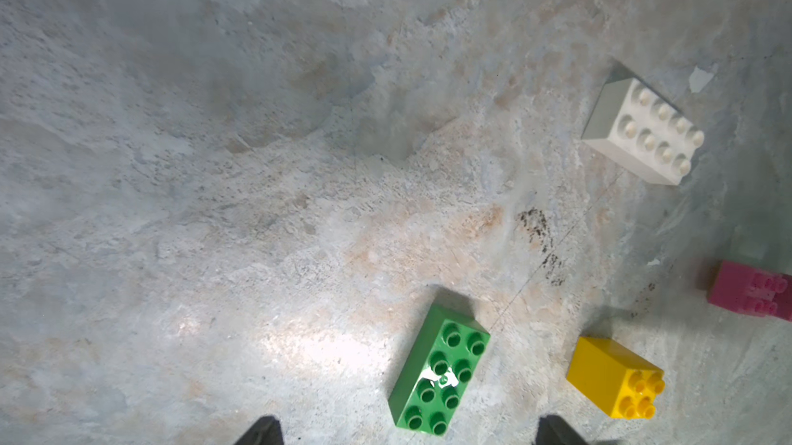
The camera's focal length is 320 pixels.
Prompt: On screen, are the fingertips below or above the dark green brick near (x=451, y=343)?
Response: below

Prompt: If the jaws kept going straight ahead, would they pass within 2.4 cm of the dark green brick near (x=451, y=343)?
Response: no

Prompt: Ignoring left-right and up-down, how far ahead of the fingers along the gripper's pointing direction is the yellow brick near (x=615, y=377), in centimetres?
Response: 8.1 cm

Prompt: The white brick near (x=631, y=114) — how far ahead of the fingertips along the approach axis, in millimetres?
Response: 122 mm

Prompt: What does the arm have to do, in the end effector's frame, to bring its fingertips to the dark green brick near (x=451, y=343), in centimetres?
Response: right: 2.3 cm / down: 3.5 cm / forward: 7.1 cm

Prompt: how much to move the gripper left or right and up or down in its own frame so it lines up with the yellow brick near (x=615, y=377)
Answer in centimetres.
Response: right: 12.7 cm / down: 7.0 cm

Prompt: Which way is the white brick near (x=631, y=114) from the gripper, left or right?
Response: right

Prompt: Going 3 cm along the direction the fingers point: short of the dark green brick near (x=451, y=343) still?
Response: yes

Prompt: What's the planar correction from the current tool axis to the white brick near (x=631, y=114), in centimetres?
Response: right: 11.9 cm / up: 6.8 cm

